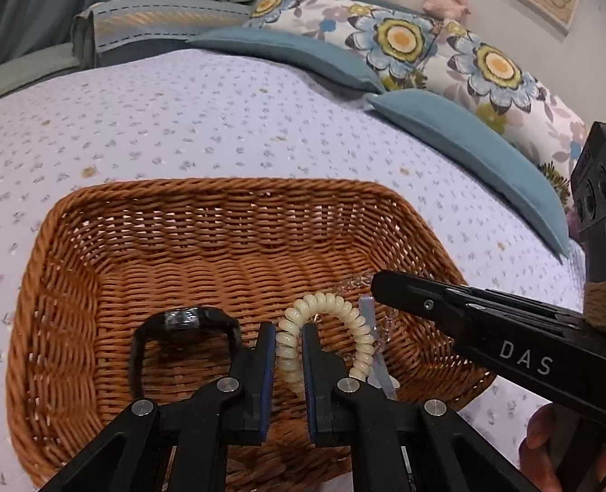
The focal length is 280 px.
1. depth of the brown wicker basket at pixel <70, 301>
1. 207 mm
2. 121 mm
2. 121 mm
2. Depth to the spot at <180, 121>, please.
1. 357 mm
2. 180 mm
1. 357 mm
3. Need depth of the spot at <265, 327> from the camera.
1. 404 mm
2. 211 mm
3. 111 mm
4. 58 mm
3. 111 mm
4. how far is the brown wicker basket at pixel <70, 301> from the spot at <281, 254> in real life
1. 266 mm
2. 434 mm
3. 163 mm
3. 163 mm
5. So how far away from us is the spot at <281, 254> in this picture?
1. 343 mm
2. 228 mm
3. 517 mm
2. 228 mm
6. What is the distance between the camera and the spot at <288, 153>?
1. 370 mm
2. 207 mm
3. 115 mm
1. 370 mm
